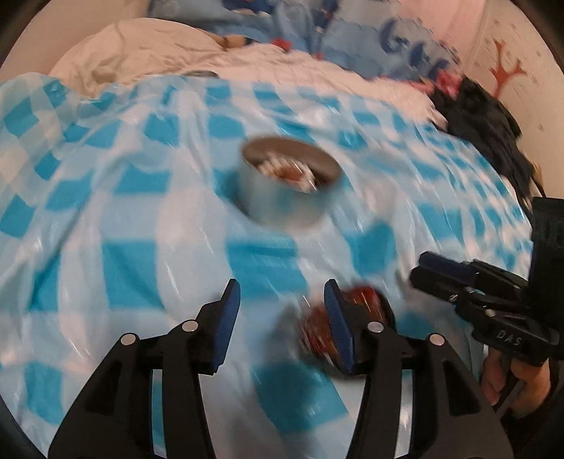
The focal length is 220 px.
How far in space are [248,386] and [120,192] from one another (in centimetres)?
19.2

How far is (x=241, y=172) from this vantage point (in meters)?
0.18

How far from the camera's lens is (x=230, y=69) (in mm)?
505

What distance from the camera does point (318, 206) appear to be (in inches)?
7.52

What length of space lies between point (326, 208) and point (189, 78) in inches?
16.75

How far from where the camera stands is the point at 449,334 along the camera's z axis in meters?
0.14

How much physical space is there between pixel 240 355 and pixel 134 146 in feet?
0.76

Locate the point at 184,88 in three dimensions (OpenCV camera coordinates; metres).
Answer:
(-0.166, -0.247, 0.293)

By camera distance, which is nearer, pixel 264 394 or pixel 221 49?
pixel 264 394

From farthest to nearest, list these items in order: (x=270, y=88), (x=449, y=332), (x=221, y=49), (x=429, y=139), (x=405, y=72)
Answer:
(x=405, y=72) → (x=221, y=49) → (x=429, y=139) → (x=270, y=88) → (x=449, y=332)

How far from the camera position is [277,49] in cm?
65.8

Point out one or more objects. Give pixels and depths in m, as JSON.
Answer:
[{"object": "round silver metal tin", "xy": [287, 186], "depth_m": 0.164}]

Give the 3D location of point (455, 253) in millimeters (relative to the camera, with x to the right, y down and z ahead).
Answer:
(211, 28, 197)

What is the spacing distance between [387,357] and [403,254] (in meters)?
0.16

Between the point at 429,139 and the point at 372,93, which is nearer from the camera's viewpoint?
the point at 429,139

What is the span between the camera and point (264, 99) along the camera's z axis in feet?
1.37

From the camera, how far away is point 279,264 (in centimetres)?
17.1

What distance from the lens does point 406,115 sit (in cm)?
46.8
